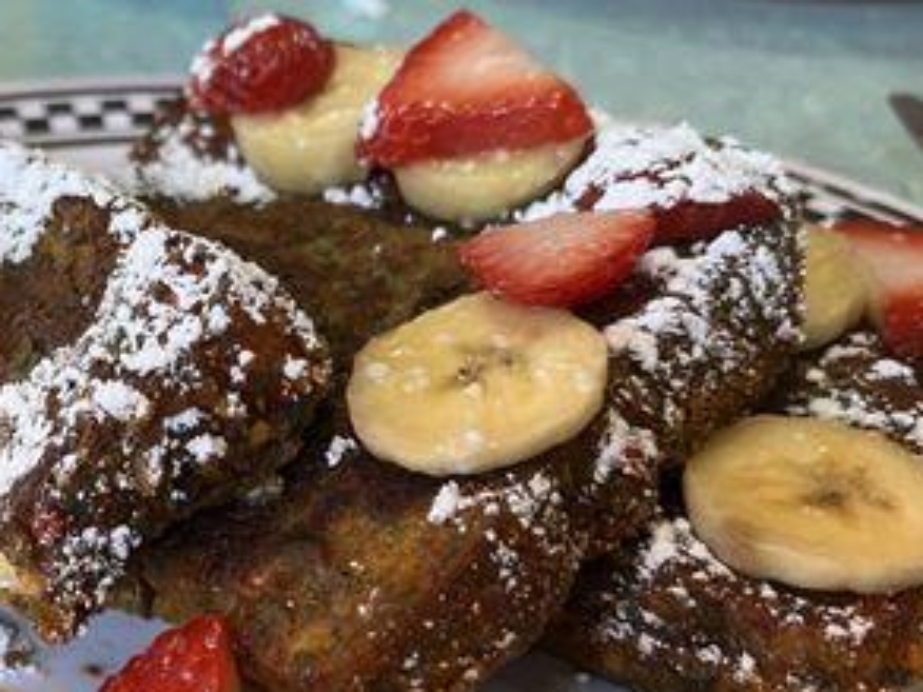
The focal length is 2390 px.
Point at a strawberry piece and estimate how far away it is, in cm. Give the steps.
Location: (469, 99)
Edges: (368, 112), (573, 90)
Size in the image = √((573 − 368)² + (112 − 90)²) = 206 px
Physical size ≈ 2.8 cm
Depth = focal length × physical size ÷ size in the image = 2390 × 2.8 ÷ 206 = 32.5 cm
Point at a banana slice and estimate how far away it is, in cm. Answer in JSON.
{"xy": [820, 507], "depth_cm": 28.1}
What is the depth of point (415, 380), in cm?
28.3
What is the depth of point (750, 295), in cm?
29.9
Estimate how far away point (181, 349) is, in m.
0.275
